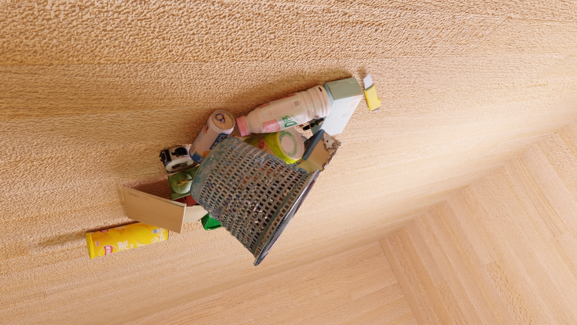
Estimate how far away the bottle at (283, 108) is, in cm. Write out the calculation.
Edges: (238, 129), (329, 98)
Physical span across the view ≈ 20.1 cm
Span in the image = sqrt((329 - 238)^2 + (129 - 98)^2) = 96 px
Focal length ≈ 410 px
Depth = focal length * physical span / span in the image = 410 * 20.1 / 96 = 85.8 cm
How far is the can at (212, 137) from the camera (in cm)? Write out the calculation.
Edges: (190, 155), (231, 114)
Physical span across the view ≈ 12.1 cm
Span in the image = sqrt((231 - 190)^2 + (155 - 114)^2) = 58 px
Depth = focal length * physical span / span in the image = 410 * 12.1 / 58 = 85.5 cm
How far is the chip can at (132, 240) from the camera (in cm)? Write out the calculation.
Edges: (87, 246), (168, 230)
Physical span across the view ≈ 23.2 cm
Span in the image = sqrt((168 - 87)^2 + (246 - 230)^2) = 83 px
Depth = focal length * physical span / span in the image = 410 * 23.2 / 83 = 114.6 cm
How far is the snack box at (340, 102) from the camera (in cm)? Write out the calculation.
Edges: (348, 78), (331, 135)
Physical span across the view ≈ 13.8 cm
Span in the image = sqrt((348 - 331)^2 + (135 - 78)^2) = 59 px
Depth = focal length * physical span / span in the image = 410 * 13.8 / 59 = 95.9 cm
